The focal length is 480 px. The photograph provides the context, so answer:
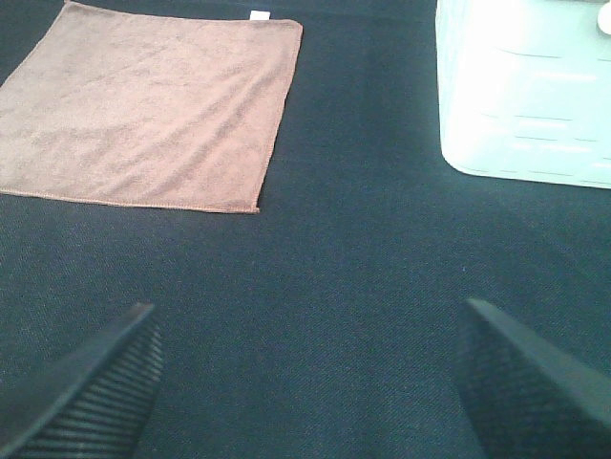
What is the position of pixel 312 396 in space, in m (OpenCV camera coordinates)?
(0.005, 0.135, 0.354)

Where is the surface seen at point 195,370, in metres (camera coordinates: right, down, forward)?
(-0.084, 0.120, 0.366)

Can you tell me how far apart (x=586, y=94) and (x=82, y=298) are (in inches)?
17.23

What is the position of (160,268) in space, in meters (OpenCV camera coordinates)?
(-0.128, 0.049, 0.423)

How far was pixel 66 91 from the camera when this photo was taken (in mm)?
568

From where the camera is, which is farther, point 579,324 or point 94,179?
point 94,179

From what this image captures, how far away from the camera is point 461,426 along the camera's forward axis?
34.0 centimetres

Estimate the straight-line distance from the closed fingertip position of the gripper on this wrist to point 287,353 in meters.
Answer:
0.266

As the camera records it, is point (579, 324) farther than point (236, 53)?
No

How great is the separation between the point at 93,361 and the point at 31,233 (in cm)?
41.7

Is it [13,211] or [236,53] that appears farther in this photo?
[236,53]

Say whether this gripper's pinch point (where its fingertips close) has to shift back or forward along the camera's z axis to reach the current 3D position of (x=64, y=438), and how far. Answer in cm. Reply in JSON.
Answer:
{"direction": "back", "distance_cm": 4.7}

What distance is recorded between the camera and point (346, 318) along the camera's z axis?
1.287 ft

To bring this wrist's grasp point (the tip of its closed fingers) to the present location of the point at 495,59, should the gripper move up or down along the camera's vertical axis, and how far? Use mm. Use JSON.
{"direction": "up", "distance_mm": 148}

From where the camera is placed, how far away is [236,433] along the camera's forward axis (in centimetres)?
33.8

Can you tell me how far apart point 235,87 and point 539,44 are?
1.117ft

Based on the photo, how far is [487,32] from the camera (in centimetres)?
35.8

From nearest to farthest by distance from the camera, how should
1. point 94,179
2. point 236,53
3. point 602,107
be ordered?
point 602,107 → point 94,179 → point 236,53

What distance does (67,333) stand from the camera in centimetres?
38.5

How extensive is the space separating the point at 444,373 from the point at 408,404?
3.8cm

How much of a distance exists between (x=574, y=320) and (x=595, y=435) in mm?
372

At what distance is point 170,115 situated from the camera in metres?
0.544

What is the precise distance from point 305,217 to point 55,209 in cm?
24.0

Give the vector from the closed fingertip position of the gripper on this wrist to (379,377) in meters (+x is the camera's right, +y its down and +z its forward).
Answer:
(0.055, 0.093, 0.242)

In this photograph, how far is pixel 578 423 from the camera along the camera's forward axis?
0.234 ft

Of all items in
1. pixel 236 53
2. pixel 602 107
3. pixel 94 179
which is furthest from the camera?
pixel 236 53

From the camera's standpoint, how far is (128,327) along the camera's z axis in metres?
0.101
